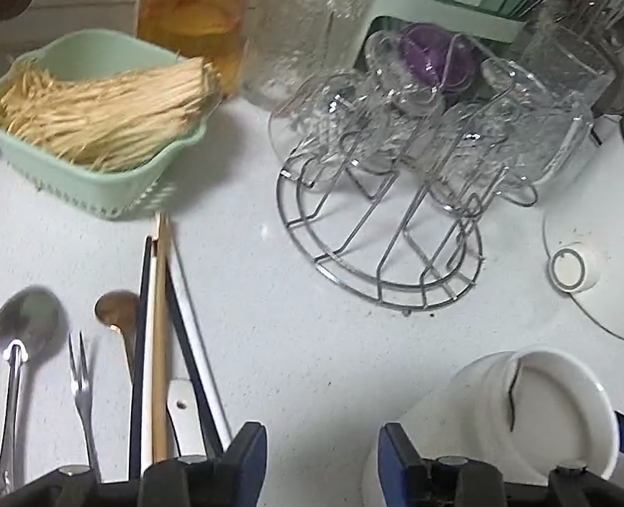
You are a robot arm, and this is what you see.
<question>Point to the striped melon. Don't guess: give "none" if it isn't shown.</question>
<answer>none</answer>
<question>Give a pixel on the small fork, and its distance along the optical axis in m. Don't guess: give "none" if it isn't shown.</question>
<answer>x=82, y=392, 0.269 metres</answer>
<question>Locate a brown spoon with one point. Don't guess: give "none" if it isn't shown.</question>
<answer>x=118, y=316</answer>
